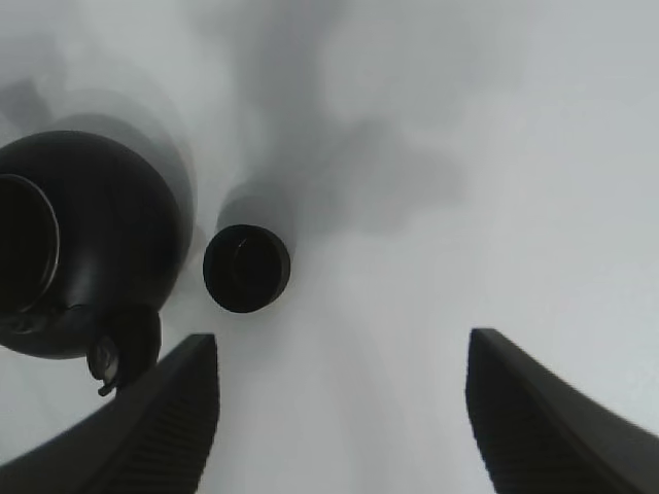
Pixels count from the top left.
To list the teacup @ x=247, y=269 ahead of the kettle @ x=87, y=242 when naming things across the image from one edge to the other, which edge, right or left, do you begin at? right
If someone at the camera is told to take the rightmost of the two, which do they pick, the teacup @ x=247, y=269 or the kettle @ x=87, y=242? the teacup
